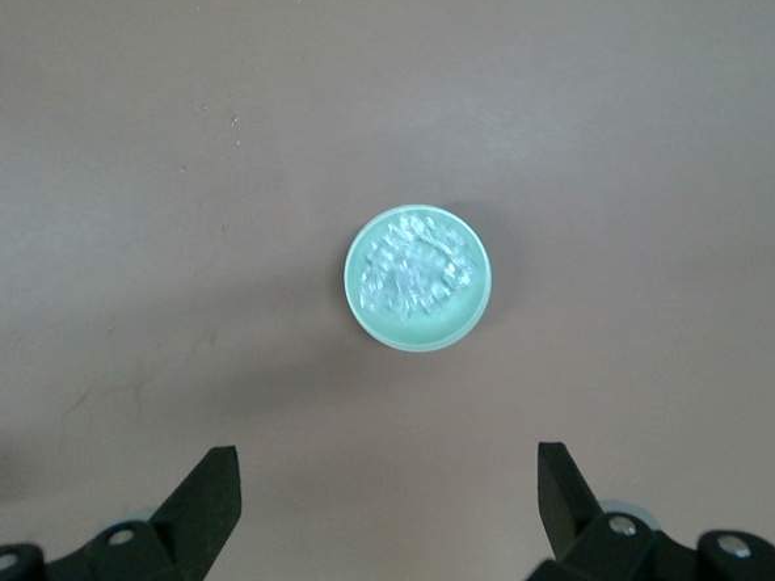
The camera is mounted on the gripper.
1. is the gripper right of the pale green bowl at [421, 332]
no
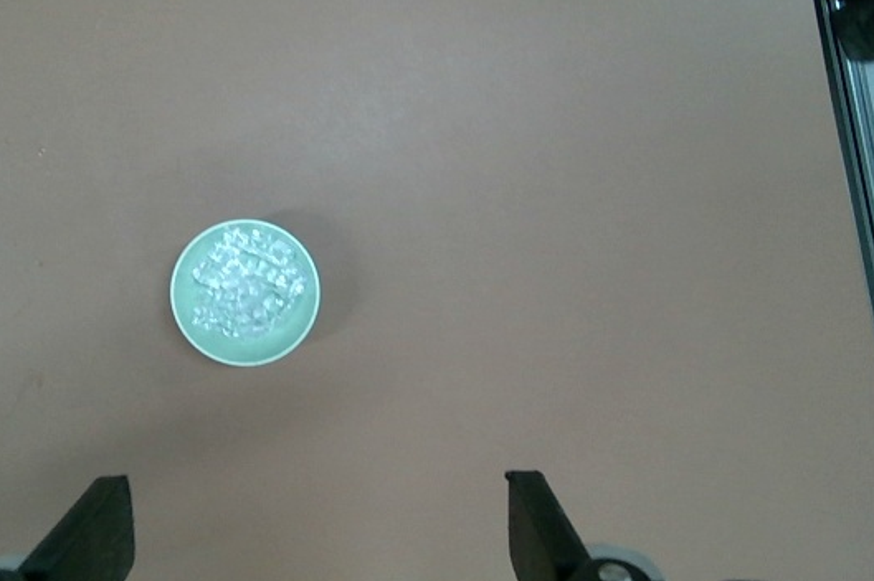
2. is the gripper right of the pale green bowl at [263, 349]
yes
